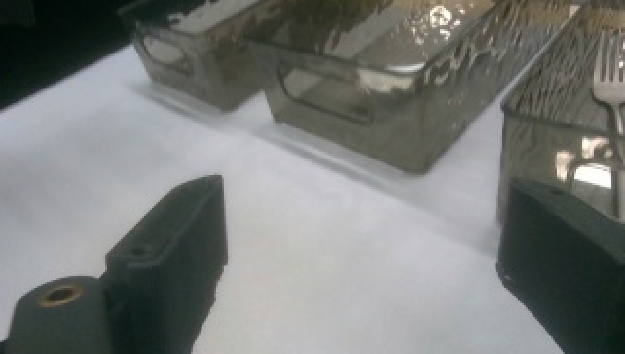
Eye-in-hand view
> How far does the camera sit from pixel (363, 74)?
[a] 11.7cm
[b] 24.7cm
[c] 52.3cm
b
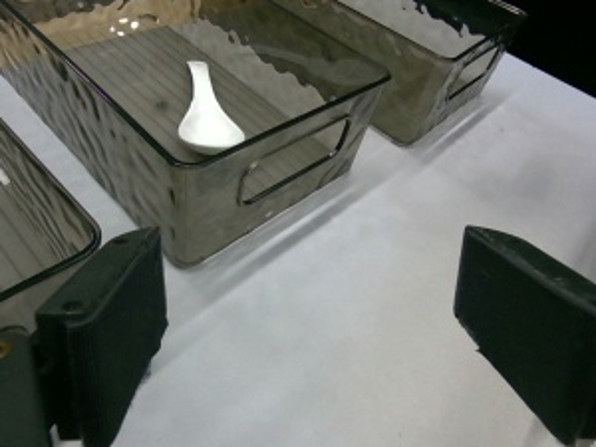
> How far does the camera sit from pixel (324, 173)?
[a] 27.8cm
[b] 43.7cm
a
